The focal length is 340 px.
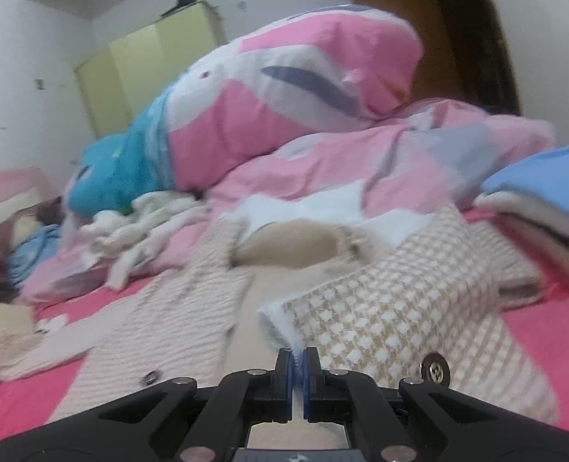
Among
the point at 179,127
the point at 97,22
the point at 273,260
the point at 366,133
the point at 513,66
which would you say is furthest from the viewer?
the point at 97,22

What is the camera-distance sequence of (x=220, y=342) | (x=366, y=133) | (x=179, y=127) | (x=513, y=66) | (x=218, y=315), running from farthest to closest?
1. (x=513, y=66)
2. (x=179, y=127)
3. (x=366, y=133)
4. (x=218, y=315)
5. (x=220, y=342)

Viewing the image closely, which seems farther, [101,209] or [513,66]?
[513,66]

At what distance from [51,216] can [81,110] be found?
3.875 feet

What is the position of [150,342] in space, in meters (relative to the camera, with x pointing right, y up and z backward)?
(-0.194, -0.155, -0.447)

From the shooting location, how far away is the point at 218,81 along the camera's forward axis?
2.449ft

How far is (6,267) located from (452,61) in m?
2.90

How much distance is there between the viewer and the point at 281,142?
29.59 inches

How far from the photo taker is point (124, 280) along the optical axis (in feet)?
2.36

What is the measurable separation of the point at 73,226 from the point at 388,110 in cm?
96.6

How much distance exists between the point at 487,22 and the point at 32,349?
99.10 inches

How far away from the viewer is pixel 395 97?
0.74 m

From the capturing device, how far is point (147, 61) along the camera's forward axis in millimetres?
1921

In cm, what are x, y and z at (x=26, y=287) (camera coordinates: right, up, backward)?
(-84.9, -15.1, -88.2)

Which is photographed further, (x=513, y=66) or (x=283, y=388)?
(x=513, y=66)

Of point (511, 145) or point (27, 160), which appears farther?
point (27, 160)

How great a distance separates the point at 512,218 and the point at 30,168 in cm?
197.3

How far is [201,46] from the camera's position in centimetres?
193.0

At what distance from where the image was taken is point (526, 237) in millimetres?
366

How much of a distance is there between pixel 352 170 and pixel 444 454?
60.8 cm

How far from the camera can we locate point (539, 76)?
3.975 ft

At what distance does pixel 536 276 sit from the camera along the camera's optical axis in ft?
0.90

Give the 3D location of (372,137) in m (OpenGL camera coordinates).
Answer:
(0.169, 0.186, -0.644)
